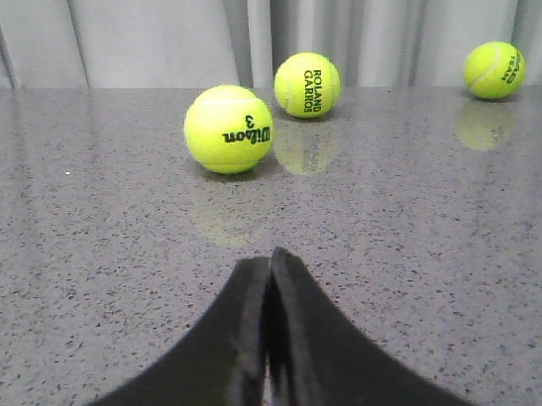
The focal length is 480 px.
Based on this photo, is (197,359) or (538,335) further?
(538,335)

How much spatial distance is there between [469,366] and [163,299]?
14.2 cm

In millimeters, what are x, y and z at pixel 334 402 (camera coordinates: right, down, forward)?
(8, 25, 64)

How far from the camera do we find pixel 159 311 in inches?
9.38

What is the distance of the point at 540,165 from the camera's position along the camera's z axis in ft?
1.290

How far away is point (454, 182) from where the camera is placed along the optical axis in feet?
1.206

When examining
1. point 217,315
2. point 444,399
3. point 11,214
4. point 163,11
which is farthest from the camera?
point 163,11

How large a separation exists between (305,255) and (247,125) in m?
0.115

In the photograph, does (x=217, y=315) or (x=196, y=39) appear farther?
(x=196, y=39)

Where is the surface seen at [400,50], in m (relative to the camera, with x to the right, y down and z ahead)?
(0.169, -0.200, 0.627)

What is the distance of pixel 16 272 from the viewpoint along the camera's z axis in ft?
0.881

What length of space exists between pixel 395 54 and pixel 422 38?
46mm

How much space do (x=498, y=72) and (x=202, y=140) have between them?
365 mm

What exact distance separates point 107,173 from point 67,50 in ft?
1.012

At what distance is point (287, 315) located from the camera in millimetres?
91

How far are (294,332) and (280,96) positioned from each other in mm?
430

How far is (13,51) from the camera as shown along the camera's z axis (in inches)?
23.88

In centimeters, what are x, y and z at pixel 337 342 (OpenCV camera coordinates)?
(1.1, 2.2, 8.0)

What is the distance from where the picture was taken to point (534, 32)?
61.6 centimetres

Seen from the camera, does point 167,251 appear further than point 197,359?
Yes

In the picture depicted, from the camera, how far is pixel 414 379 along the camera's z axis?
0.070m

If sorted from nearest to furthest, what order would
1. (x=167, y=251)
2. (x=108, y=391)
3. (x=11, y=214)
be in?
(x=108, y=391)
(x=167, y=251)
(x=11, y=214)

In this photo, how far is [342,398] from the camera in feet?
0.212
